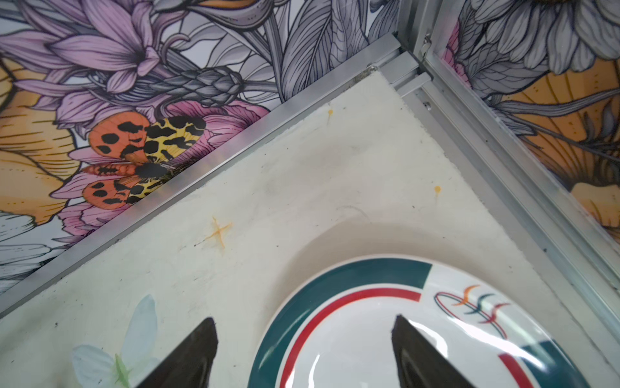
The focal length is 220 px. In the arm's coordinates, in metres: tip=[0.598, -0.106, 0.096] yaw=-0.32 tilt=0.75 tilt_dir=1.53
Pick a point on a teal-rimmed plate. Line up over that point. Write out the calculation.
Teal-rimmed plate: pixel (368, 336)
Spot straight below the gripper: (327, 301)
Error right in the image ~ 0.027 m
Error up in the image ~ -0.023 m
Image right, in the arm's axes = (cos(yaw), sin(yaw)) = (cos(-0.32), sin(-0.32)) = (0.949, -0.315)
Image up, in the arm's axes = (-sin(yaw), cos(yaw)) = (0.315, 0.949)
Move = error right * image right + error up * image up = 0.027 * (0.949, -0.315) + (-0.023) * (0.315, 0.949) = (0.018, -0.030) m
New position = tip + move = (0.598, -0.106) + (0.018, -0.030) = (0.616, -0.136) m
Length of the move = sqrt(0.018**2 + (-0.030)**2) = 0.035 m
Lined up already (within 0.02 m)? 0.035 >= 0.02, so no
